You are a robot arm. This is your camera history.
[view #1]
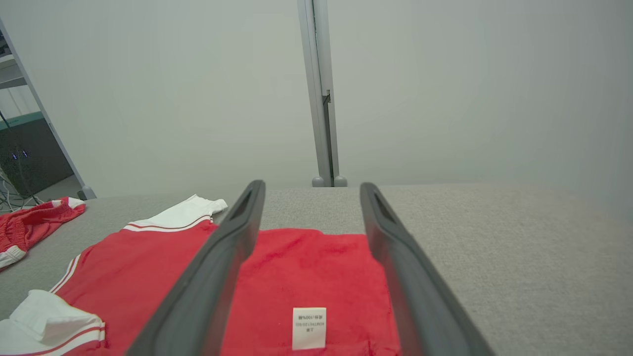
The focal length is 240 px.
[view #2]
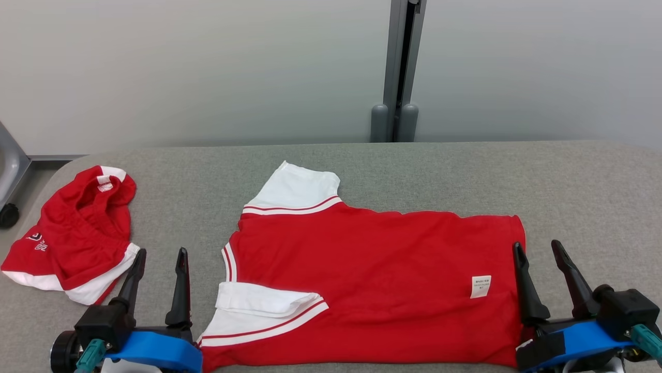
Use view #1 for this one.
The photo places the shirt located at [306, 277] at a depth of 0.257 m.
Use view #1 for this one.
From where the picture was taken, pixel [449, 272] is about 0.245 m away.
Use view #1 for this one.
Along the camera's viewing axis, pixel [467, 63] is 0.550 m out.
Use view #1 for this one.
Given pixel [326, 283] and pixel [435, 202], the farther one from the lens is pixel [435, 202].
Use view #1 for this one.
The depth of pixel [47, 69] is 0.743 m.
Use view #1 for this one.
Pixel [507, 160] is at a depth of 0.630 m.
